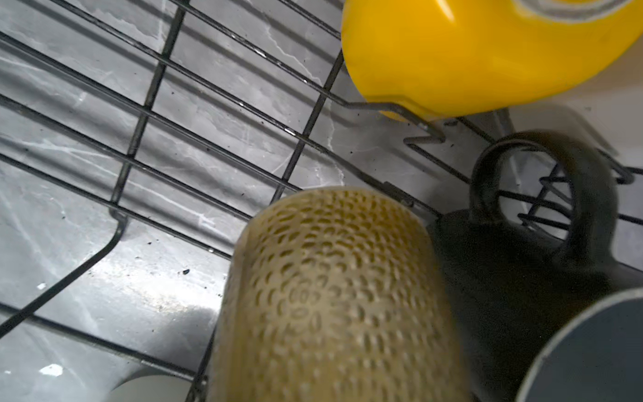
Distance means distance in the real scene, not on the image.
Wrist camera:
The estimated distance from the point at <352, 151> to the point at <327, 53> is 5cm.
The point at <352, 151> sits 19cm from the camera.
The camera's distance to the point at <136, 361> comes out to 21cm.
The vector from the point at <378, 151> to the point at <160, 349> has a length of 19cm.
